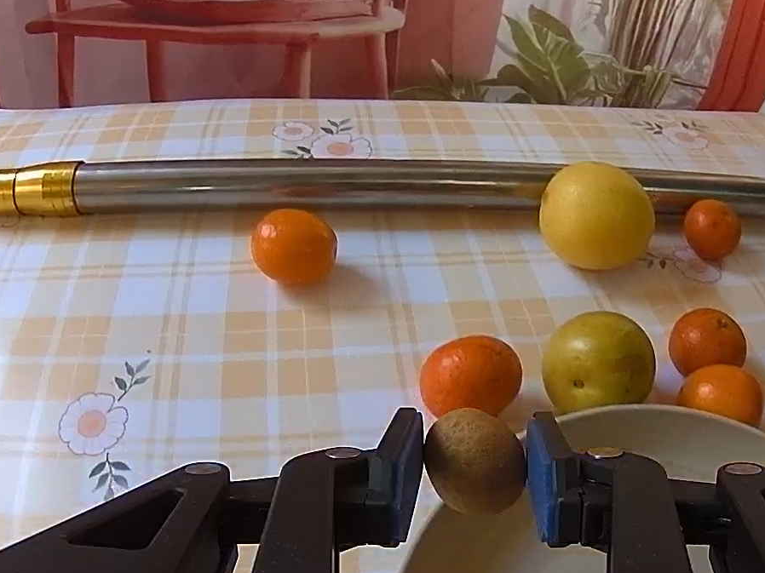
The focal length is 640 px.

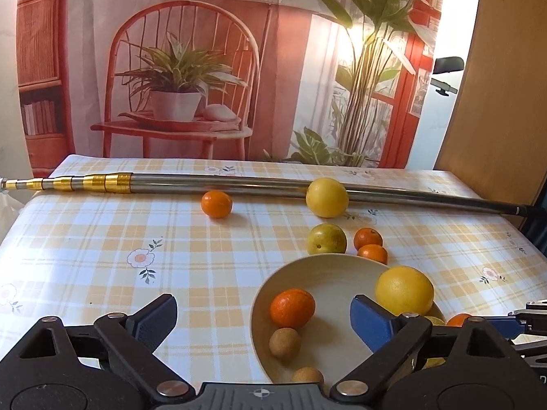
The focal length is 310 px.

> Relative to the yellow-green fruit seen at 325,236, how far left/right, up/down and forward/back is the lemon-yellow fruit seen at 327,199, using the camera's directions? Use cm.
right 1.9; up 4.6; forward 7.4
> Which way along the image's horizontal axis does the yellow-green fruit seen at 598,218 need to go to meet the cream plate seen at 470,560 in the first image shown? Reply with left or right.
left
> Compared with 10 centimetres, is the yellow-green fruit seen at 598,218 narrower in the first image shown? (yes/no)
Yes.
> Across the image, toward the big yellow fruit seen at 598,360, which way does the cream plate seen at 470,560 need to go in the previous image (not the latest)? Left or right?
right
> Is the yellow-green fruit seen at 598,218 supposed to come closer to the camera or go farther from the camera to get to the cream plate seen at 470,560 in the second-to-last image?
closer
